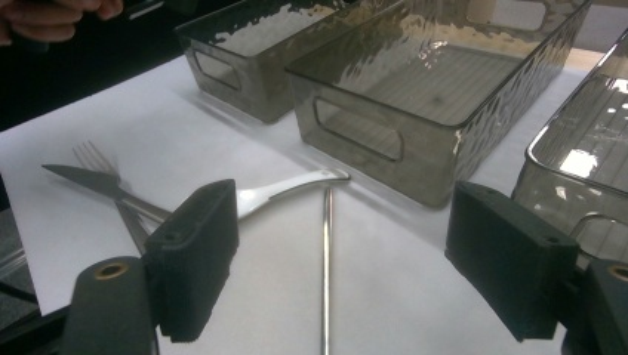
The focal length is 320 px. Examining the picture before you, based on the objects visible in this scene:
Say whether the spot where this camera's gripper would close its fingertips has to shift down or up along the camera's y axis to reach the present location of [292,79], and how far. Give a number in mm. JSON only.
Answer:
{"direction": "up", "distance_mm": 86}

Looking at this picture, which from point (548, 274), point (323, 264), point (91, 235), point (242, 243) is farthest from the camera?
point (91, 235)

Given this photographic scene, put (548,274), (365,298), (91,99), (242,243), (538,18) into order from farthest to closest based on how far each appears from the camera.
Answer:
(91,99), (538,18), (242,243), (365,298), (548,274)

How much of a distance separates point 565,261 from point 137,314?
81 mm

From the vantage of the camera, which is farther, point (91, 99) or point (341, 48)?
point (91, 99)

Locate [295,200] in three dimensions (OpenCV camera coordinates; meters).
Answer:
(-0.015, 0.019, 0.261)

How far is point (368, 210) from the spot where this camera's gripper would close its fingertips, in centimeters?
13.7

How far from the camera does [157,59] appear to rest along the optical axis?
0.582 metres

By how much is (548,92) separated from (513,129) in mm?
77

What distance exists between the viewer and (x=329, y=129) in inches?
10.55

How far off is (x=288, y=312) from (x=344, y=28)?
0.300 metres

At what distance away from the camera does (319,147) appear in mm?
297

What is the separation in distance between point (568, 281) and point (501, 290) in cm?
1.5

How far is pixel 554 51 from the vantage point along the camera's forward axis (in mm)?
273

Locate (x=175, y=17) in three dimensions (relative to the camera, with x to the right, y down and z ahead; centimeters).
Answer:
(-25.3, -29.5, 58.7)

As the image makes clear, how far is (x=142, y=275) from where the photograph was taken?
6.1cm

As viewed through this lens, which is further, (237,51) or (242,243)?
(237,51)

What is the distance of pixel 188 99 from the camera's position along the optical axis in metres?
0.404

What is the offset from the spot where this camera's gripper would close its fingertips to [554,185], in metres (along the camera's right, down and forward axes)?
(0.106, -0.003, 0.040)

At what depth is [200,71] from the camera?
1.238ft

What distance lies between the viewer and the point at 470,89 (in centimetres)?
33.6

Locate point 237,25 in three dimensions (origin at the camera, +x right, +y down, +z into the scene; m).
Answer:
(-0.100, -0.201, 0.424)

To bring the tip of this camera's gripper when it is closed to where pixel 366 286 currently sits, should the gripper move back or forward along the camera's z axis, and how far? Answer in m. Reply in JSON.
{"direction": "forward", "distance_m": 0.090}

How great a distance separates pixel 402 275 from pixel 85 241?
9.81 inches

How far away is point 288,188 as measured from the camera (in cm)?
25.4

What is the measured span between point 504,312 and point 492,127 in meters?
0.189

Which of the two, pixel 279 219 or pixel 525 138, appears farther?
pixel 525 138
